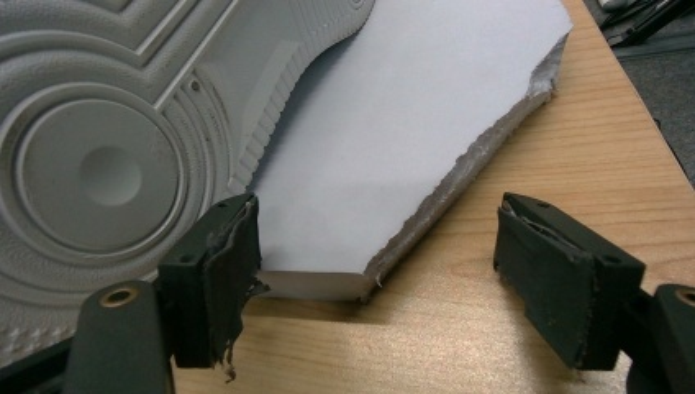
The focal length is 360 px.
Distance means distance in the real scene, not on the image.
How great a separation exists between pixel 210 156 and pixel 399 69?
0.299 ft

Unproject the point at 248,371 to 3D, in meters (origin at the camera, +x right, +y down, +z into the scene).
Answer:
(-0.030, 0.054, 0.109)

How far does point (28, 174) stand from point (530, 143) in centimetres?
14.5

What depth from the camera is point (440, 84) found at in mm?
140

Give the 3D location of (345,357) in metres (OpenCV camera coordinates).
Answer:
(0.000, 0.047, 0.103)

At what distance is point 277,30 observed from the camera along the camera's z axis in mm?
129

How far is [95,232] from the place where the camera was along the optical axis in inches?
3.11

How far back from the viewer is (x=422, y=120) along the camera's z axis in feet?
0.425

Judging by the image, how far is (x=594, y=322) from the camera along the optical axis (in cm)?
6.1

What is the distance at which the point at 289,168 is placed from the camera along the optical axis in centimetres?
13.4

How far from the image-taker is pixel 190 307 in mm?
65

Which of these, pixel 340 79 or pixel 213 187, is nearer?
pixel 213 187

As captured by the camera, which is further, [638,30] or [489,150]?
[638,30]

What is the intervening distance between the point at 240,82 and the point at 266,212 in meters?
0.043

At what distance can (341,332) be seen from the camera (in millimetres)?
108

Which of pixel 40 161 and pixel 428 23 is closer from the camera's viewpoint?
pixel 40 161

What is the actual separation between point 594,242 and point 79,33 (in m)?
0.110

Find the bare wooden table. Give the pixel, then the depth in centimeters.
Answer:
(526, 164), 12.7 centimeters
